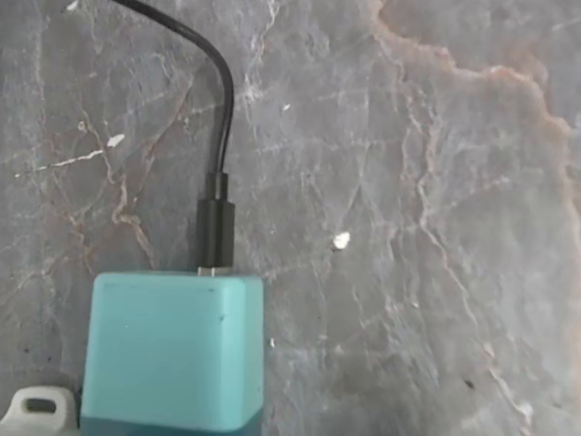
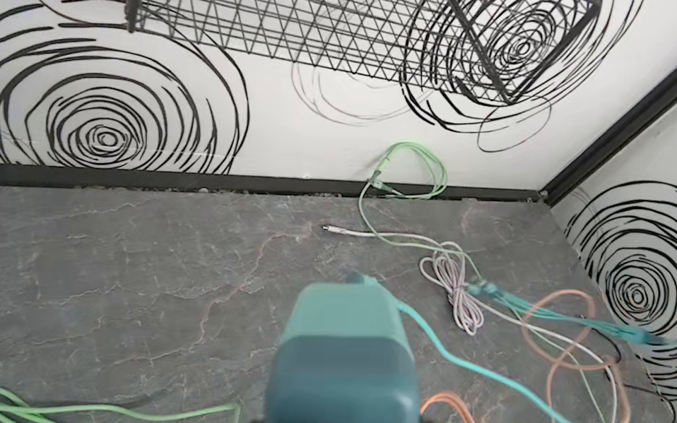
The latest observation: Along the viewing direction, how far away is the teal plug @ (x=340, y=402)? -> 7.9 centimeters.
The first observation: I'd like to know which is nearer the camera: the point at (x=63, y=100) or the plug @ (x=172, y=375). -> The plug @ (x=172, y=375).
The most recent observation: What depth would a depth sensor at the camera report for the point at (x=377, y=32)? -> 50.8 centimeters.
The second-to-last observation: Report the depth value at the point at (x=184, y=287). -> 12.1 centimeters.
